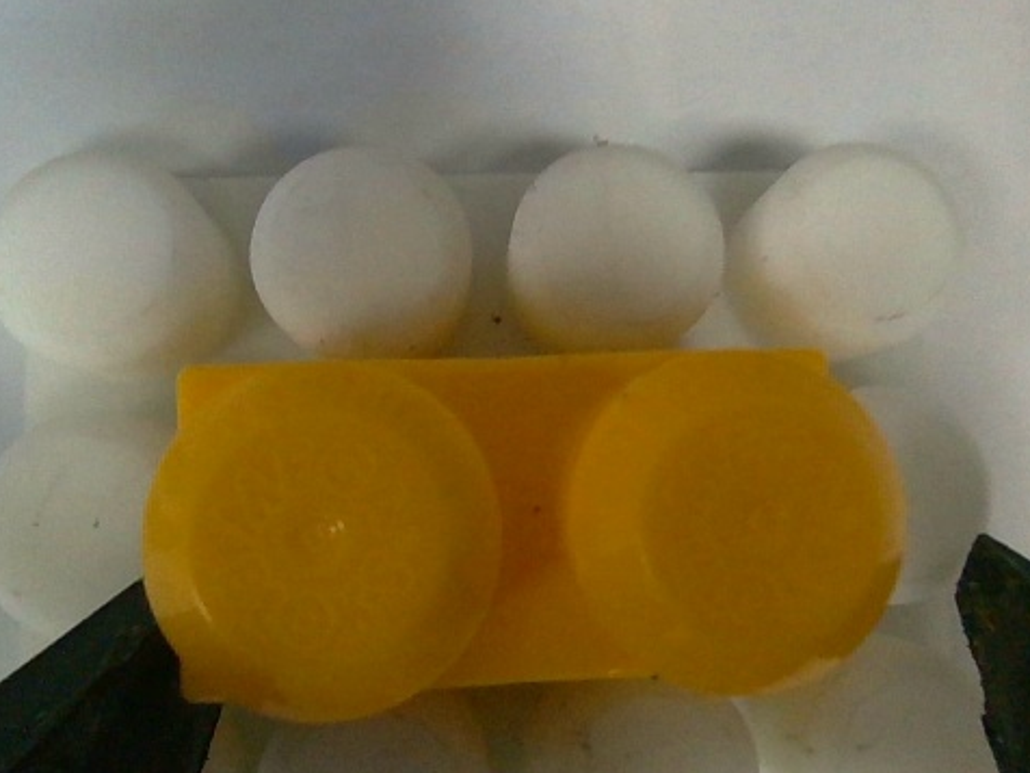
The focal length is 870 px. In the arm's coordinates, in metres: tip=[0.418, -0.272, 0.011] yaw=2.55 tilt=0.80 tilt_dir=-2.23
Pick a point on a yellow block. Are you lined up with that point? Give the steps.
Yellow block: at (518, 535)
Spot straight below the gripper: (592, 563)
Gap right in the picture ≈ -0.011 m
Gap up in the picture ≈ 0.000 m
Picture right, in the arm's axes = (cos(yaw), sin(yaw)) = (cos(2.55), sin(2.55)) = (-0.830, 0.558)
Picture up, in the arm's axes = (-sin(yaw), cos(yaw)) = (-0.558, -0.830)
Move = gap right × picture right + gap up × picture up = -0.011 × (-0.830, 0.558) + 0.000 × (-0.558, -0.830) = (0.009, -0.006) m
Goal = tip + move = (0.418, -0.272) + (0.009, -0.006) = (0.427, -0.278) m
Distance to move = √(0.009² + (-0.006)²) = 0.011 m
Lined up (within 0.02 m)? 0.011 < 0.02, so yes
